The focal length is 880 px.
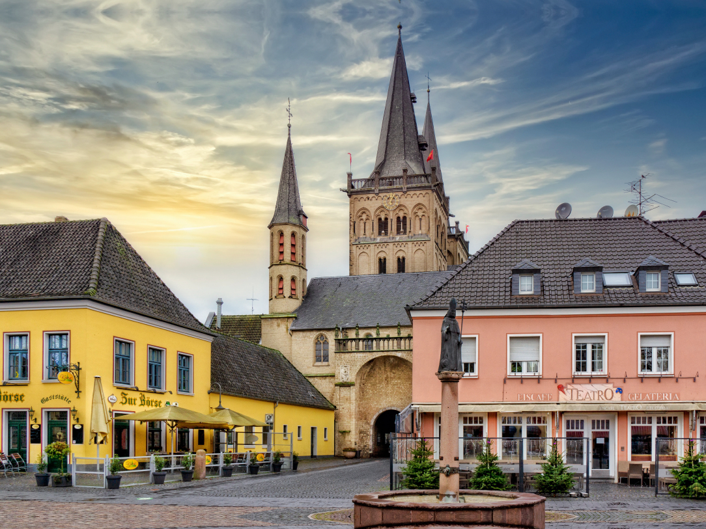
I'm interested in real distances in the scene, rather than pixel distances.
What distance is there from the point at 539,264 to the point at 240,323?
36951 mm

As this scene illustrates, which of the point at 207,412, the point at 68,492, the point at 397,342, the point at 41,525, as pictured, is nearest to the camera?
the point at 41,525

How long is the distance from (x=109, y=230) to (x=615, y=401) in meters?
19.3

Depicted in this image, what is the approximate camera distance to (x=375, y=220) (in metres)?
79.5

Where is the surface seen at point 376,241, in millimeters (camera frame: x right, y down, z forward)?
(2124, -2094, 78507)

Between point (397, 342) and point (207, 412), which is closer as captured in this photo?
point (207, 412)

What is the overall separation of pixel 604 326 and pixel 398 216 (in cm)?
5044

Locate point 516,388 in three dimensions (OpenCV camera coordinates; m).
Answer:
(5.43, 4.12, 29.13)

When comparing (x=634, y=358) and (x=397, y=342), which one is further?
(x=397, y=342)

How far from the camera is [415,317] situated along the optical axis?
30585 mm

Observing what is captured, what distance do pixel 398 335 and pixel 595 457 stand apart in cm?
2822

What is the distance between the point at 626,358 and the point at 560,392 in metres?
2.42

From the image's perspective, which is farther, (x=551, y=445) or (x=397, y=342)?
(x=397, y=342)

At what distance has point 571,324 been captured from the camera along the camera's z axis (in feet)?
96.0

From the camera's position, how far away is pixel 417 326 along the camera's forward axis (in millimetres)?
30522

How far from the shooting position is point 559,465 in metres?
22.3

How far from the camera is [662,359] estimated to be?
28.6 metres

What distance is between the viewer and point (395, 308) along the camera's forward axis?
2279 inches

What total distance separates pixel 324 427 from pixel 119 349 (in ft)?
84.2

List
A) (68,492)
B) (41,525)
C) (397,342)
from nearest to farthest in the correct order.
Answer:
(41,525)
(68,492)
(397,342)

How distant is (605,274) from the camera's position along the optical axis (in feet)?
99.2

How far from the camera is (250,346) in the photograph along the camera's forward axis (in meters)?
49.6

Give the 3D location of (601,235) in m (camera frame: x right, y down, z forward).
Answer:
(9.10, -1.05, 32.21)
